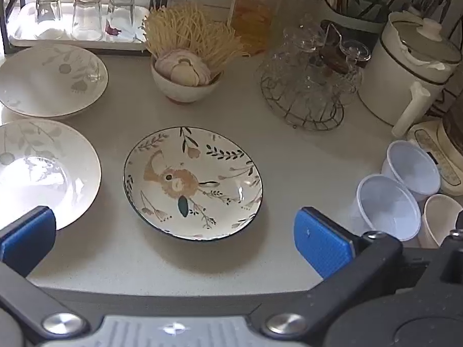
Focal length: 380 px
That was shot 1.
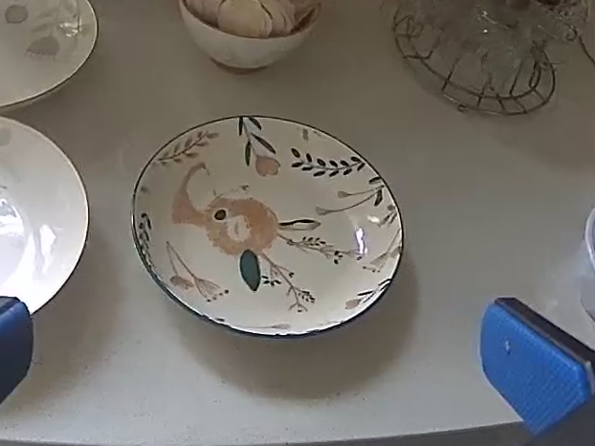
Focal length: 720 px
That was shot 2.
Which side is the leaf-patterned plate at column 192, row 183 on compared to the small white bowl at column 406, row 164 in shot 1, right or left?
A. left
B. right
A
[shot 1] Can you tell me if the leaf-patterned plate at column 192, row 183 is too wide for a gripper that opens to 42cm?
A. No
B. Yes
A
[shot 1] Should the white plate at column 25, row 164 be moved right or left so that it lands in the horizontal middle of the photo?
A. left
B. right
B
